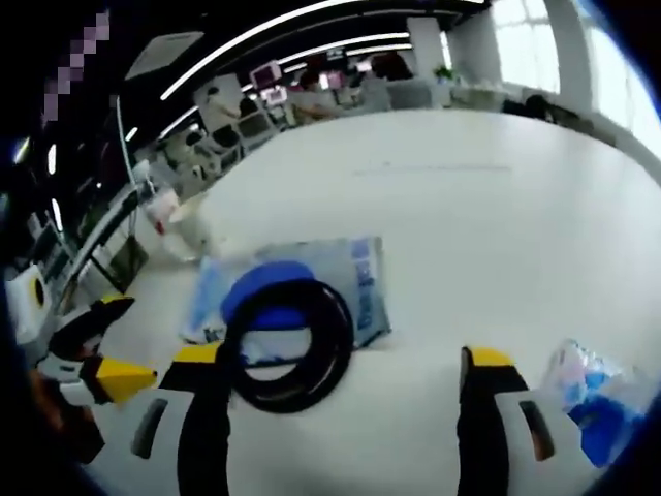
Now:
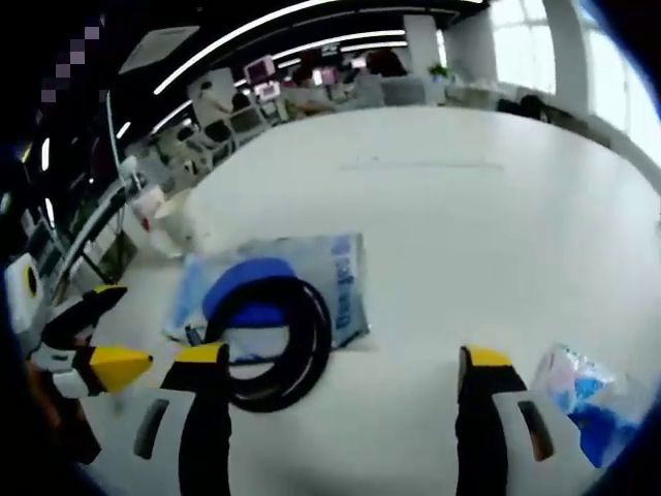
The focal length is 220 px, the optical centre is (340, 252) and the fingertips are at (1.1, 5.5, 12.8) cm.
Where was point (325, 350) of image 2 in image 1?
[348, 350]
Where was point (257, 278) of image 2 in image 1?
[277, 281]
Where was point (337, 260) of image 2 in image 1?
[357, 263]
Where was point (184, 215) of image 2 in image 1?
[199, 219]
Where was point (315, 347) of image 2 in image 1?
[337, 348]
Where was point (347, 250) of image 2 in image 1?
[367, 253]
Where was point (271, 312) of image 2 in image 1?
[291, 315]
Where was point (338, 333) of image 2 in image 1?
[360, 333]
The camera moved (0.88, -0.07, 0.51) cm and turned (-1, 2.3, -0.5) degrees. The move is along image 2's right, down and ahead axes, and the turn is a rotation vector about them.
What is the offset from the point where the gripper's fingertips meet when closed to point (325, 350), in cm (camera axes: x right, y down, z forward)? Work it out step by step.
Same point in image 1: (348, 350)
Lens distortion: too large to triangulate
Depth by eye ≈ 13.6 cm
Right of the camera ≈ -1.0 cm
Down from the camera ≈ 6.6 cm
From the fingertips = (right, down, depth) - fingertips = (-1.0, 6.6, 13.6) - (1.1, 5.5, 12.8) = (-2.1, 1.1, 0.8) cm
Would closing now pinch that exact spot? maybe
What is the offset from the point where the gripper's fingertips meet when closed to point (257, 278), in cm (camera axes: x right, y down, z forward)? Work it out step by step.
Same point in image 1: (277, 281)
Lens distortion: too large to triangulate
Depth by eye ≈ 19.3 cm
Right of the camera ≈ -7.7 cm
Down from the camera ≈ 2.4 cm
From the fingertips = (right, down, depth) - fingertips = (-7.7, 2.4, 19.3) - (1.1, 5.5, 12.8) = (-8.8, -3.1, 6.5) cm
Would closing now pinch that exact spot? no
